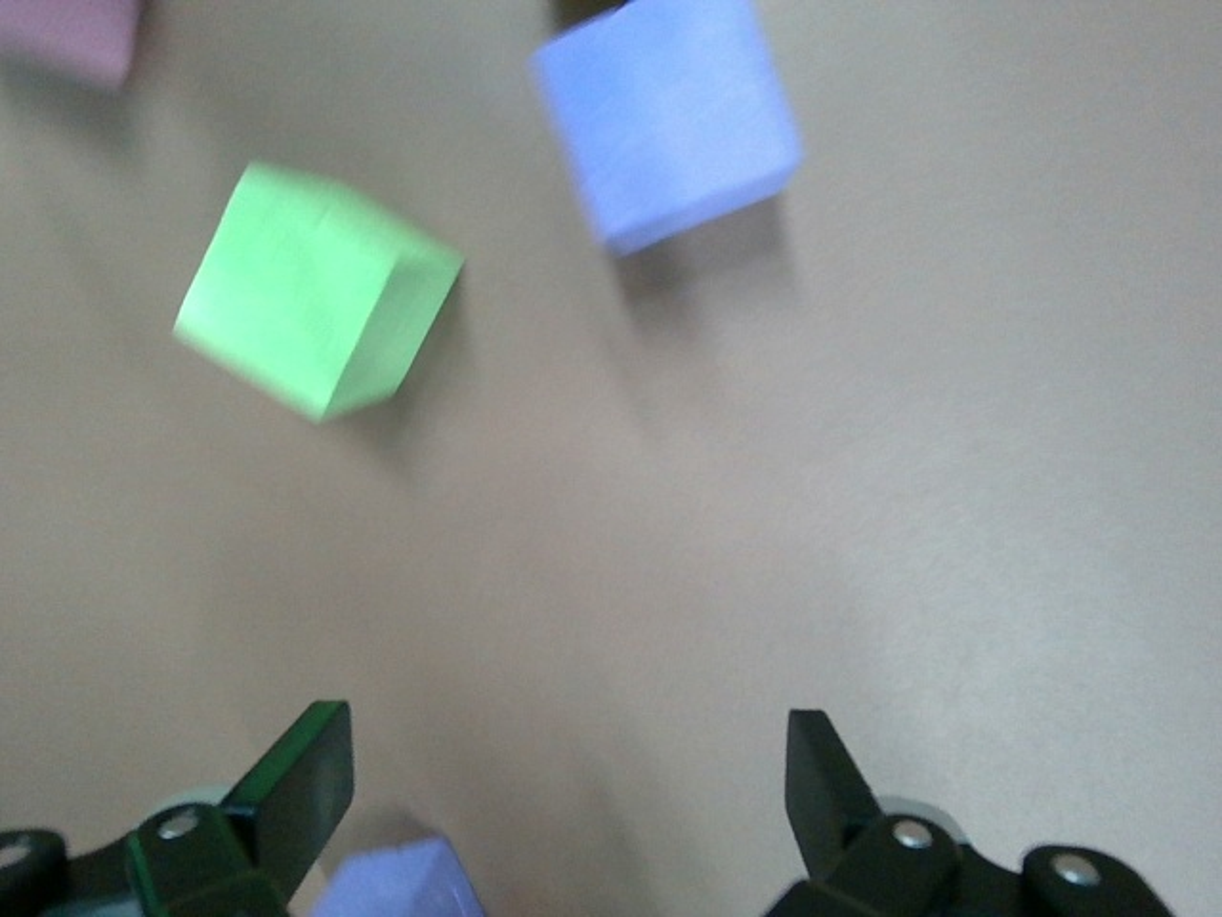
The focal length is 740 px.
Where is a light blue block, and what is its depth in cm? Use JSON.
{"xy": [663, 96], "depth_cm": 21.2}
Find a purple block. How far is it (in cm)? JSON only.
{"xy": [83, 39], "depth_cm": 27.2}
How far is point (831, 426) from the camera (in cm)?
28.3
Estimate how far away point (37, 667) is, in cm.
37.0
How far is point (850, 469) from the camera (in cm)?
28.6
